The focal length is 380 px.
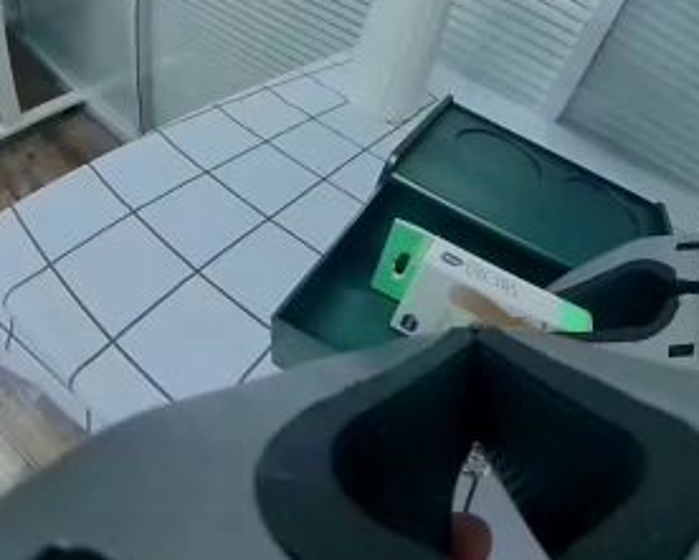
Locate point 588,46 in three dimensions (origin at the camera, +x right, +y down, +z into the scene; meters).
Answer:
(0.352, -0.339, 0.422)

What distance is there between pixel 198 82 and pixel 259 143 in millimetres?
797

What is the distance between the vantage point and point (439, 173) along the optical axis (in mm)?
265

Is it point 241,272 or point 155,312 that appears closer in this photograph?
point 155,312

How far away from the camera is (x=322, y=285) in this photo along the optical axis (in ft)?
0.813

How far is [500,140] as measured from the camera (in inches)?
12.31

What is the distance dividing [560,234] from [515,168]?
2.99 inches

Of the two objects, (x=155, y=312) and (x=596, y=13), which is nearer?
(x=155, y=312)

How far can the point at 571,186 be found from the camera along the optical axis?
0.294 m

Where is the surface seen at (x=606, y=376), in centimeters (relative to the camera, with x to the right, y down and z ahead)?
(5.4, 2.5, 7.5)

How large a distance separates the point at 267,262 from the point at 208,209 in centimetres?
6.4

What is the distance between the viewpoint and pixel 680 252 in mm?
157

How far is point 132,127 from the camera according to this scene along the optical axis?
4.128ft

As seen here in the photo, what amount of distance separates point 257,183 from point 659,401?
12.11 inches

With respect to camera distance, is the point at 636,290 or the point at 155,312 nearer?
the point at 636,290

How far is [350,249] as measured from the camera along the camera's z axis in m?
0.262

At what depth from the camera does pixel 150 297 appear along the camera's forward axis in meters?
0.246

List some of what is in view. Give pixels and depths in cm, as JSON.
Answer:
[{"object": "vase", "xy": [406, 19], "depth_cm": 31.9}]
